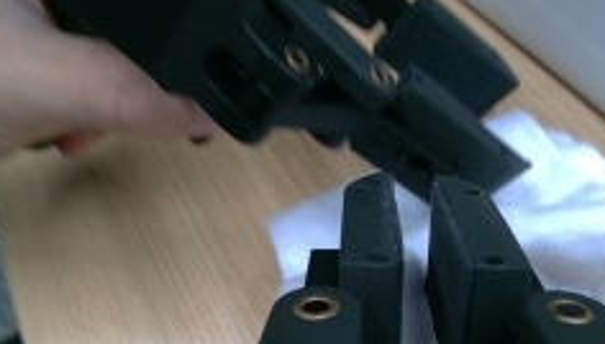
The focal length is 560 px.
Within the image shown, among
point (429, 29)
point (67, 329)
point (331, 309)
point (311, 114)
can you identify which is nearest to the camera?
point (331, 309)

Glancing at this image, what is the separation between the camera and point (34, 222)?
0.211 metres

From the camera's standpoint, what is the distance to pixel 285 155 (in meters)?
0.213

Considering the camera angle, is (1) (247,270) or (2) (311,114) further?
(1) (247,270)

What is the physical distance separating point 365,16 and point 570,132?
0.326 ft

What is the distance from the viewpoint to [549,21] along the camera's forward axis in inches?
8.06

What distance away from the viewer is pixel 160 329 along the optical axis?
179mm

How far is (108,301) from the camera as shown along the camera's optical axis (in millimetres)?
188

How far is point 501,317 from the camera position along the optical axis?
7.0 centimetres

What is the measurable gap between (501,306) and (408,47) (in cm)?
9.7

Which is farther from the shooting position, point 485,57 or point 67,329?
point 67,329

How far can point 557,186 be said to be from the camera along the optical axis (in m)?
0.127

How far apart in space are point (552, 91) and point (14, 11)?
182 millimetres

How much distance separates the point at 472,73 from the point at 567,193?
0.148 ft

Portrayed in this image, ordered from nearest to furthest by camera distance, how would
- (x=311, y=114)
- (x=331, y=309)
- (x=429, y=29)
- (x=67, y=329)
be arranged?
(x=331, y=309), (x=311, y=114), (x=429, y=29), (x=67, y=329)

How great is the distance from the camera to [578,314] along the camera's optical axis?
0.214ft

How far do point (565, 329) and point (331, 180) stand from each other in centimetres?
14.5

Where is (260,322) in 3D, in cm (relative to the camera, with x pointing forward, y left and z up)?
(17.6, 1.3, -4.7)

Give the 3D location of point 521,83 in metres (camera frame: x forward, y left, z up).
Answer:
(0.219, -0.089, 0.036)

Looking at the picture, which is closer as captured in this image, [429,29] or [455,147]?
[455,147]

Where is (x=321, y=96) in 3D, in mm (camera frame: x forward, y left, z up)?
(117, -4, 16)

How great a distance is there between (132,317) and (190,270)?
0.023 m

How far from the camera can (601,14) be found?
0.589 ft
